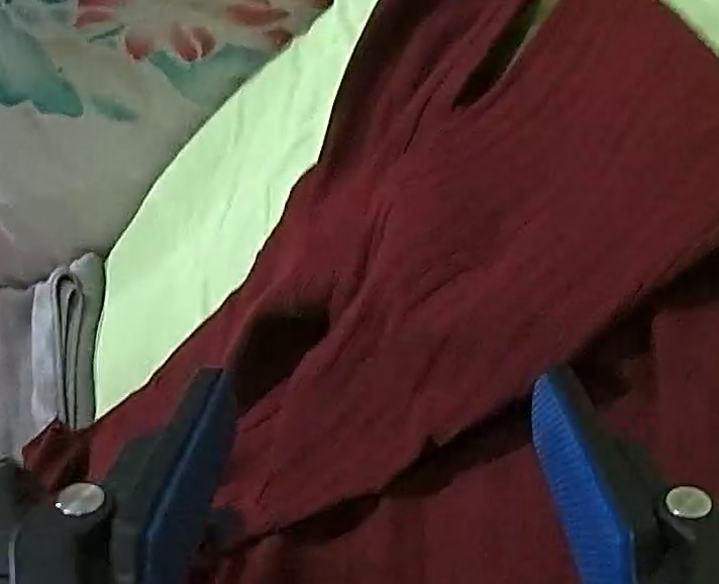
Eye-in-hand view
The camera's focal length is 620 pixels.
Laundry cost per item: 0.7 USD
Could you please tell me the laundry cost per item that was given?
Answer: 0.7 USD per item
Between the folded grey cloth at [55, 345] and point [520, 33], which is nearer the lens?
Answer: Point [520, 33]
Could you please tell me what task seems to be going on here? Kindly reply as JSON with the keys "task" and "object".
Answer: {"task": "handling or folding fabric", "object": "dark red cloth"}
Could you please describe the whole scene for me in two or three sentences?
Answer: A gripper with two black and blue jaws is held over a rumpled dark red cloth. Beneath and beside it lies a pale green fabric, with a folded grey cloth at the left. A light fabric with a red and teal floral pattern fills the upper left corner.
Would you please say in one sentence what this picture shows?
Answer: The picture shows an open two-jawed gripper above a wrinkled dark red cloth, with other fabrics in pale green, grey and a floral pattern around it.
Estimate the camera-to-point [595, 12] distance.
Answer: Roughly 8.8 inches
